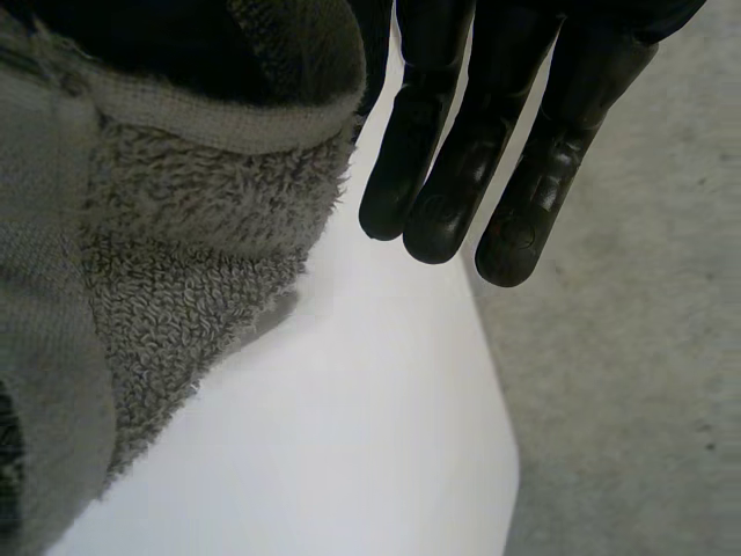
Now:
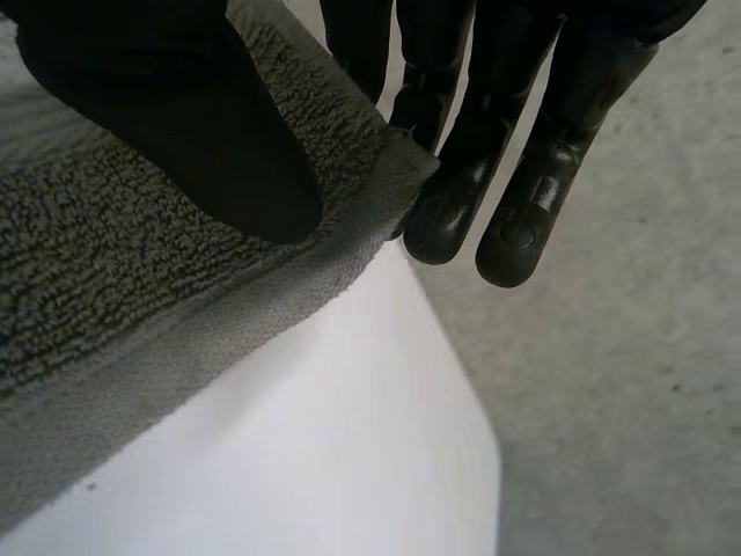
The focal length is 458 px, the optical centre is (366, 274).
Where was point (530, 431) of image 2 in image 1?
[553, 456]
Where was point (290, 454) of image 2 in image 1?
[347, 435]
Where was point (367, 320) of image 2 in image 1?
[423, 324]
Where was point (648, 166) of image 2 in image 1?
[727, 224]
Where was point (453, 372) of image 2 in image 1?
[489, 385]
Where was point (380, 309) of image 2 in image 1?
[435, 316]
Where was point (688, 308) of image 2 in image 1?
[740, 372]
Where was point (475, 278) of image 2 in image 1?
[528, 301]
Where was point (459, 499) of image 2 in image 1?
[476, 505]
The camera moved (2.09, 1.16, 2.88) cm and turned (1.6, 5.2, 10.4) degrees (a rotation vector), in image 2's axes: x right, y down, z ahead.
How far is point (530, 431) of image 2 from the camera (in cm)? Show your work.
Same point in image 1: (553, 456)
Lens distortion: small
With the camera's turn undone = (553, 456) rotated by (-1.6, -5.2, -10.4) degrees = (538, 432)
Shift in x = 538 - 530 = 8 px, too small to triangulate
Depth by eye: about 55.8 cm
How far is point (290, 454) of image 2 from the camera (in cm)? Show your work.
Same point in image 1: (347, 435)
Lens distortion: small
With the camera's turn undone = (347, 435) rotated by (-1.6, -5.2, -10.4) degrees = (336, 455)
Shift in x = 336 - 290 = 46 px
Pixels from centre = 336 - 366 = -30 px
Depth = (focal length * move right - pixels from centre * move ahead) / shift = (458 * 2.09 - (-30) * 2.88) / 46 = (957.22 - (-86.4)) / 46 = 1043.62 / 46 = 22.7 cm
